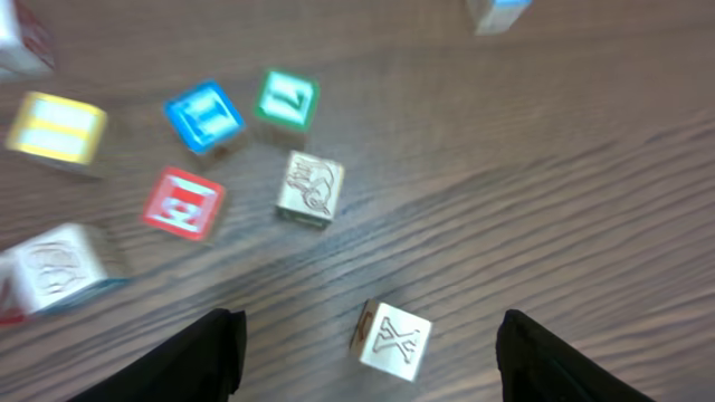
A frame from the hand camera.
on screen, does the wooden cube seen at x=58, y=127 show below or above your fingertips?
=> Above.
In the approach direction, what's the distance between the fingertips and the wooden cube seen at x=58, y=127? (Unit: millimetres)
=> 99 mm.
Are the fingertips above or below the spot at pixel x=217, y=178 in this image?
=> Below.
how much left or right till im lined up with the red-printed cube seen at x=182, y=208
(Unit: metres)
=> Left 0.085 m.
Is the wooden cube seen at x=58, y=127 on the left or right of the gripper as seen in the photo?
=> Left.
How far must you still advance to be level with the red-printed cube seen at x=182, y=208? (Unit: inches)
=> 3.4 in.
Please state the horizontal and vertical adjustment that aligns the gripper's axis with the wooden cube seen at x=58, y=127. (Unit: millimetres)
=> Left 143 mm and up 28 mm.
